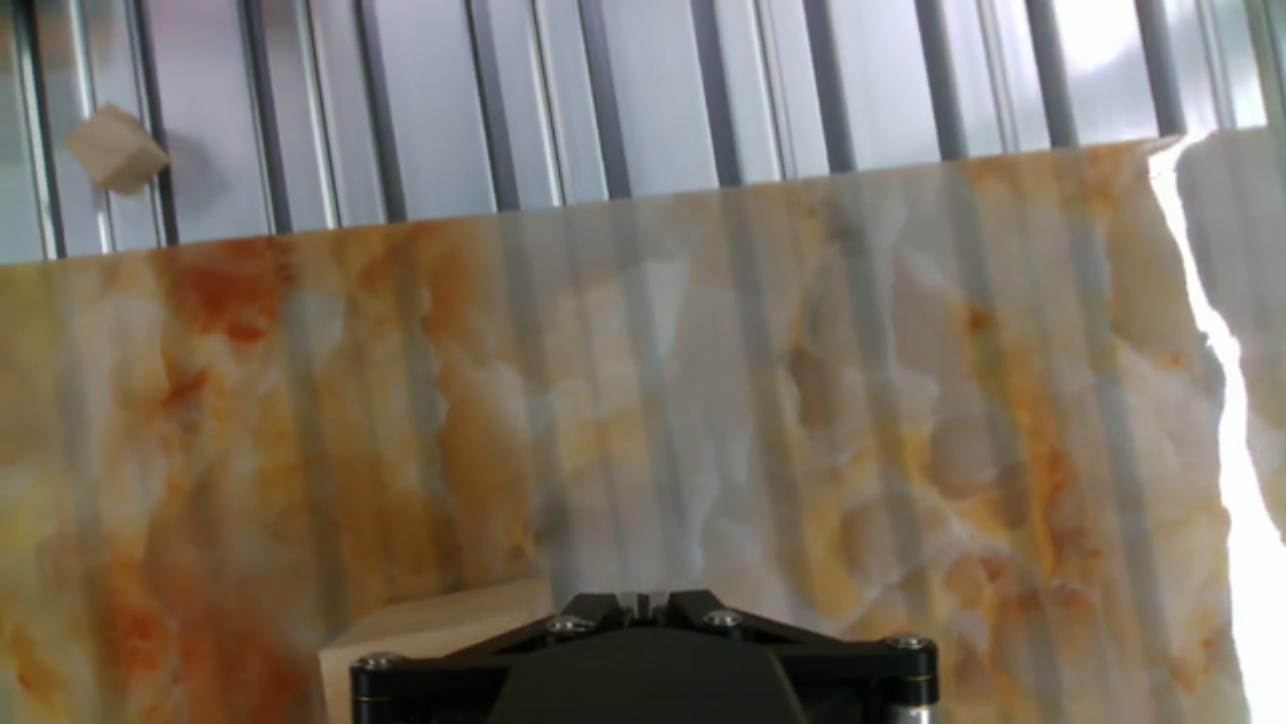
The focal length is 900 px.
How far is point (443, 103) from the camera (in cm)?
32.6
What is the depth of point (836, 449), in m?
0.321
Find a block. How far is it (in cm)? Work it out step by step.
Position in the image: (113, 147)
Endpoints: (88, 174), (144, 128)
Size in the image = √((144 - 88)² + (174 - 128)²) = 72 px
Physical size ≈ 2.4 cm
Distance from the camera = focal length · physical size / size in the image = 900 · 2.4 / 72 = 30.0 cm
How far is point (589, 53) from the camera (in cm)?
32.7
